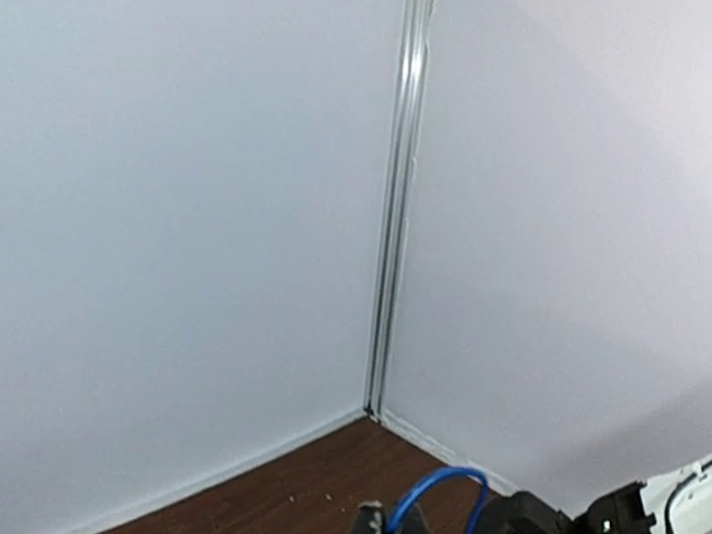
Along the viewing direction, how far away is the surface at (48, 9)?
A) 43.1 centimetres
B) 22.0 centimetres
Answer: A
What depth does the camera see the surface at (569, 127) at?
A) 67.4 centimetres
B) 205.9 centimetres
C) 359.9 centimetres
D) 117.8 centimetres
Answer: A
Which one is deeper in the image, the surface at (447, 101) or the surface at (696, 20)?
A) the surface at (696, 20)
B) the surface at (447, 101)
Answer: B
Quick one: depth of the surface at (384, 409)?
A) 102.5 centimetres
B) 318.3 centimetres
C) 180.6 centimetres
Answer: A
Find the distance between the surface at (569, 127) and the surface at (346, 218).
A) 13.1 centimetres
B) 39.1 centimetres
C) 22.6 centimetres
Answer: B
which of the surface at (566, 208) and the surface at (346, 218) does the camera see from farther away
A) the surface at (346, 218)
B) the surface at (566, 208)
Answer: A
